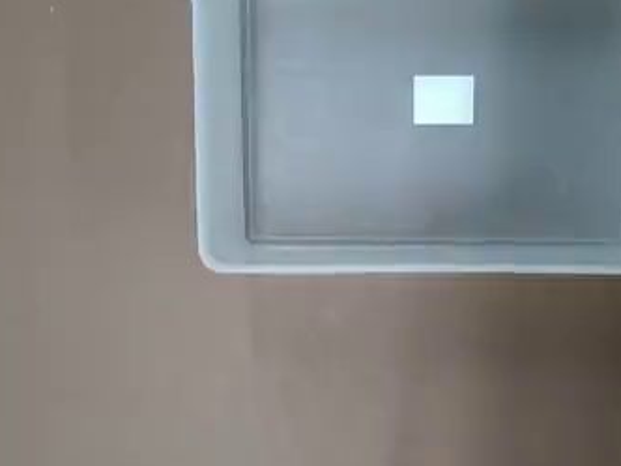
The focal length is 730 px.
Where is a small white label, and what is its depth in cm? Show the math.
Position in the image: (444, 100)
Opposite edges: (414, 100), (474, 100)
Size in pixels = 474 - 414 = 60 px
Real size ≈ 4.6 cm
Depth = focal length * real size / size in pixels = 730 * 4.6 / 60 = 56.0 cm
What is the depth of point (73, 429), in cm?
59.3
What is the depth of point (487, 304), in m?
0.57
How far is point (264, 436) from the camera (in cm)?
59.1
